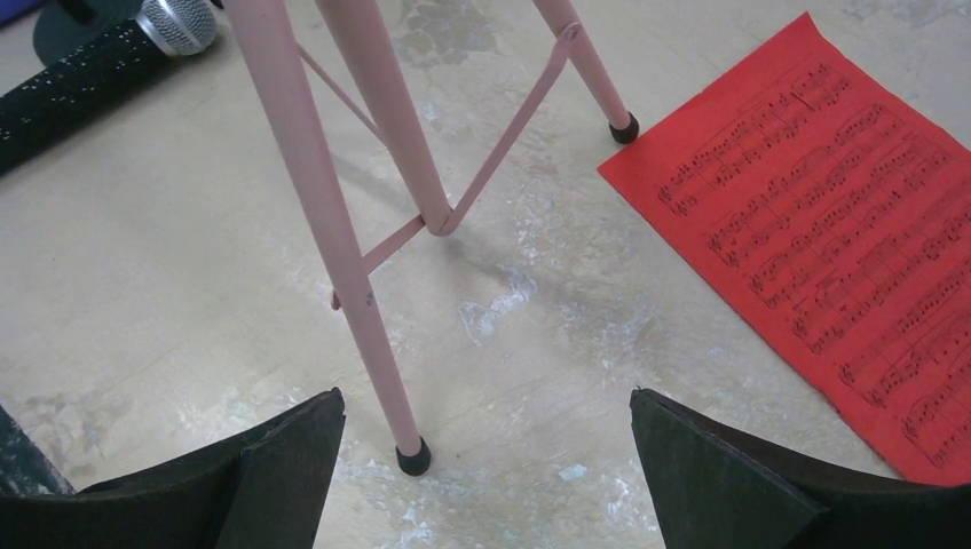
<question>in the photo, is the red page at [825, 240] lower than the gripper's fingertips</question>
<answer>No.</answer>
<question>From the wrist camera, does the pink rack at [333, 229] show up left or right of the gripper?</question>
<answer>Left for the pink rack at [333, 229].</answer>
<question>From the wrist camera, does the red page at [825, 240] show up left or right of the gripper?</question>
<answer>Right for the red page at [825, 240].</answer>
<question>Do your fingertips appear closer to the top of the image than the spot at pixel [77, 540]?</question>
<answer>Yes.</answer>
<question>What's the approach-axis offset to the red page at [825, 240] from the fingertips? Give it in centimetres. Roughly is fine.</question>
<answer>18 cm in the pointing direction.</answer>
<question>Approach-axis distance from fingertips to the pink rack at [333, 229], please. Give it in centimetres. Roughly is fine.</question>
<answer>Looks like 5 cm.</answer>
